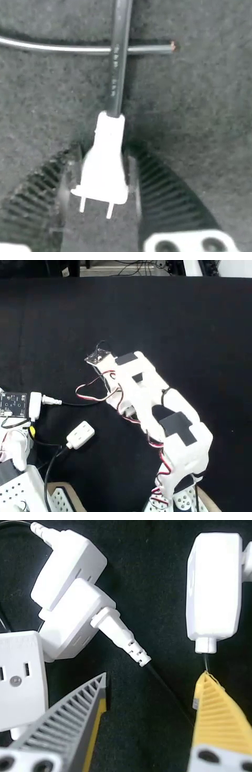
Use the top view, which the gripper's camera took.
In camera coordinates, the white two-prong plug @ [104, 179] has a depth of 11 centimeters.
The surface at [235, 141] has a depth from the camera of 11 centimeters.
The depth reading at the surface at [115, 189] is 12 centimeters.
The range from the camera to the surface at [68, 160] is 11 centimeters.
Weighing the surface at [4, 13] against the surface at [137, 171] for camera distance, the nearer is the surface at [4, 13].
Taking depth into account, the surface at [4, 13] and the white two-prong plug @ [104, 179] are 7 centimeters apart.
